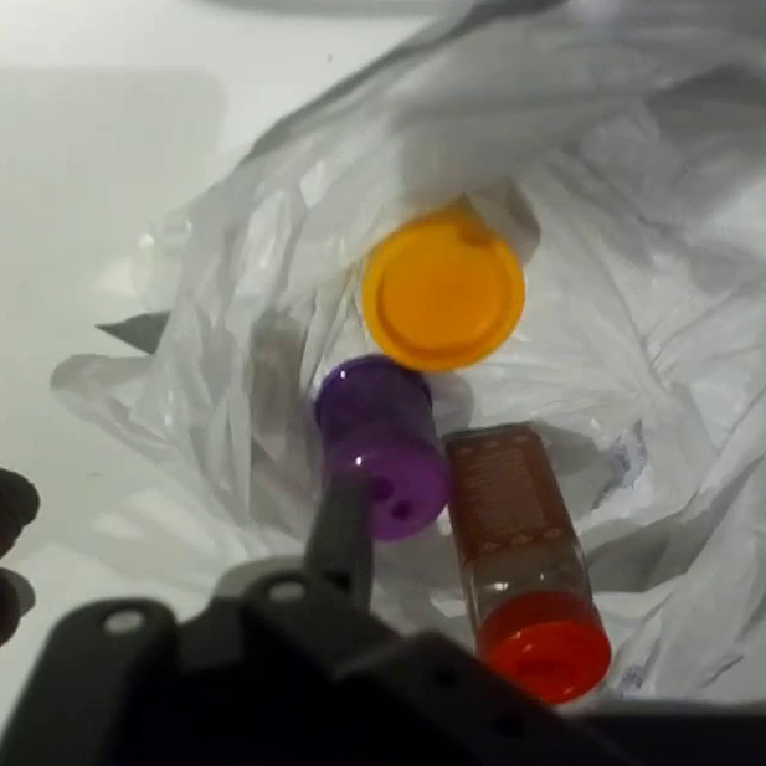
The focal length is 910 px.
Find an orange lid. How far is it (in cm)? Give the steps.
Position in the image: (446, 282)
Opposite edges: (372, 334), (512, 251)
Size in the image = √((512 − 372)² + (334 − 251)²) = 163 px
True size ≈ 5.0 cm
Distance = focal length × true size ÷ size in the image = 910 × 5.0 ÷ 163 = 27.9 cm
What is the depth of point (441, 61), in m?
0.268
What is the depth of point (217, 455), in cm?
28.9
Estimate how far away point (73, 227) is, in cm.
30.6
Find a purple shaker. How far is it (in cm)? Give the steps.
Position in the image: (374, 397)
Opposite edges: (358, 359), (402, 538)
Size in the image = √((402 − 358)² + (538 − 359)²) = 184 px
True size ≈ 7.0 cm
Distance = focal length × true size ÷ size in the image = 910 × 7.0 ÷ 184 = 34.6 cm
